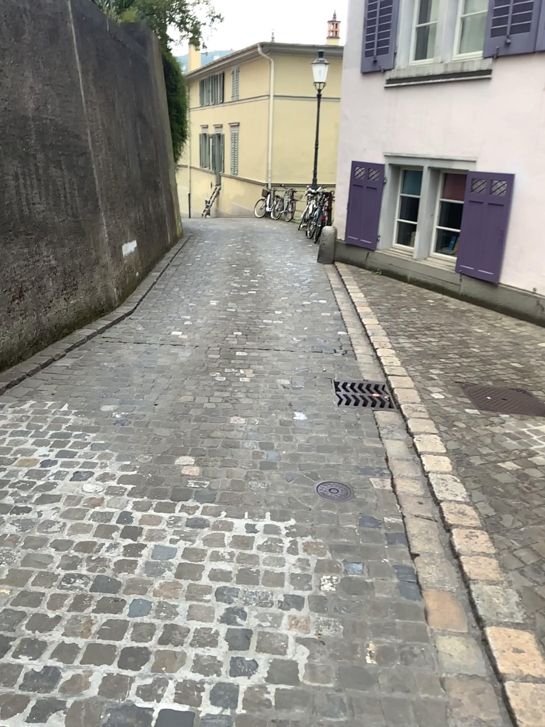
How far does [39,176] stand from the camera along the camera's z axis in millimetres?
4332

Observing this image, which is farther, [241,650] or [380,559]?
[380,559]

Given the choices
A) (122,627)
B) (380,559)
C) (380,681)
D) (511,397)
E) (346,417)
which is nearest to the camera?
(380,681)

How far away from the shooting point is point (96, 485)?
2.70 m

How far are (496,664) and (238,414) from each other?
2037 mm

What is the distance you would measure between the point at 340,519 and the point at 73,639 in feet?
3.81

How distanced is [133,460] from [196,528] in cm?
67

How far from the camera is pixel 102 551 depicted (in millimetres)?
2256

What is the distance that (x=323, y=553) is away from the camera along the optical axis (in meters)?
2.32

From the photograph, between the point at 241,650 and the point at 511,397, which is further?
the point at 511,397

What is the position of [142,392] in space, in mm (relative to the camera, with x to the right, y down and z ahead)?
(-823, 231, 3824)

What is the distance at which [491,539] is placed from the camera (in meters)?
2.41

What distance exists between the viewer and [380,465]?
9.92 feet

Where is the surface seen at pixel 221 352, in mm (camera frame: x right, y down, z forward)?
(-389, -26, 4676)

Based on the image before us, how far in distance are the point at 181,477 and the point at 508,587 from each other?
146 cm

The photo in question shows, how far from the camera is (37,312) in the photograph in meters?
4.37

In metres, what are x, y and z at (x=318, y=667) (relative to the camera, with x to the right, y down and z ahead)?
(0.14, 0.93, 1.79)

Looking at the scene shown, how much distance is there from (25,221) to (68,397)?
1.40 metres

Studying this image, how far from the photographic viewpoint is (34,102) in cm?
427

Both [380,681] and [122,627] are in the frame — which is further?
[122,627]

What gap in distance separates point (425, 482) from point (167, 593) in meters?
1.36

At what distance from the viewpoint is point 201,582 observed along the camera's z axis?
2.13 metres

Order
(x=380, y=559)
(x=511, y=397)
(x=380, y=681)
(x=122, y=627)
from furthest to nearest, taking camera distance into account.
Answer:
(x=511, y=397) > (x=380, y=559) > (x=122, y=627) > (x=380, y=681)
